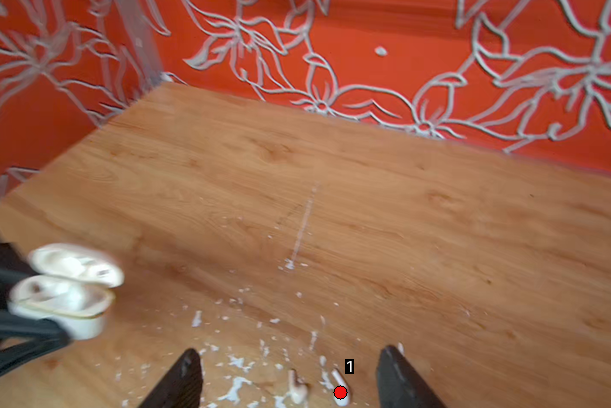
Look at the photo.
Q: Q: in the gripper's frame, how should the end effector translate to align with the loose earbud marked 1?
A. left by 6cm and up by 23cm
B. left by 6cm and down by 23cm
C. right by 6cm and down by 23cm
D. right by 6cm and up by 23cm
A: C
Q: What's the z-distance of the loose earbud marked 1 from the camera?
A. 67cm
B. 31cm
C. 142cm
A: B
